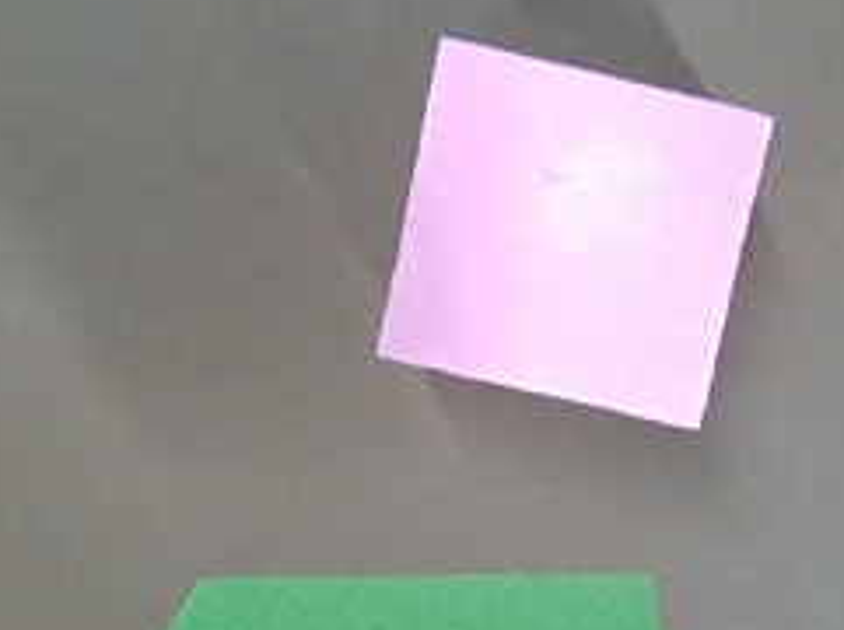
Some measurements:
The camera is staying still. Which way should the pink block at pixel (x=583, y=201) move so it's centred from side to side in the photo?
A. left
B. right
A
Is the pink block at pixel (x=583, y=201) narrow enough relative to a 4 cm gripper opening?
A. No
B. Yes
A
